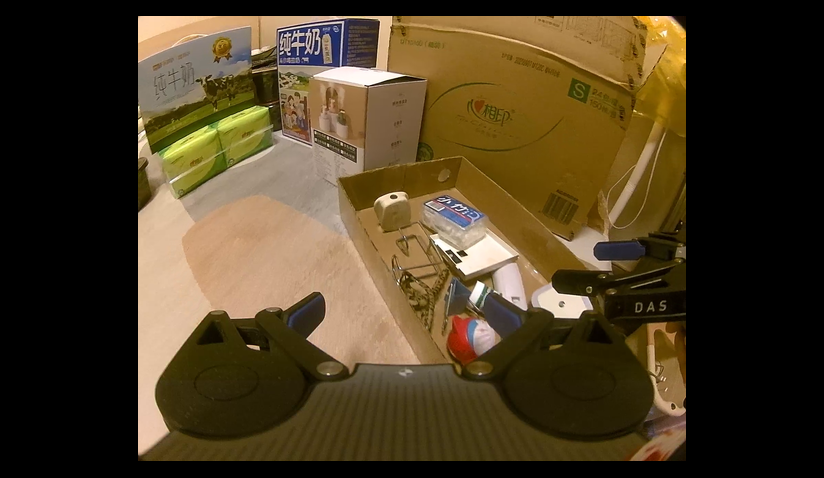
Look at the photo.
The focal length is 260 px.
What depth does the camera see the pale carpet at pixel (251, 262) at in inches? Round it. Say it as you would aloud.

Eleven inches

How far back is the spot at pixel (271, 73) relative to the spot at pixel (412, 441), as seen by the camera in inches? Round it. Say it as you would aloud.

Seventeen inches

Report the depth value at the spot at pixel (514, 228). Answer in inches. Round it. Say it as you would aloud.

Fourteen inches

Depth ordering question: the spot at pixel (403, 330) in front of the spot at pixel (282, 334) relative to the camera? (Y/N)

N

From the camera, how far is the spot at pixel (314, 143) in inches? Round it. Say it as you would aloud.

Sixteen inches

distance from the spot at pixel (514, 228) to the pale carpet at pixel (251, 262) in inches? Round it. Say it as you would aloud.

Fourteen inches

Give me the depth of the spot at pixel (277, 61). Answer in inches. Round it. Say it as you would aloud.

Seventeen inches

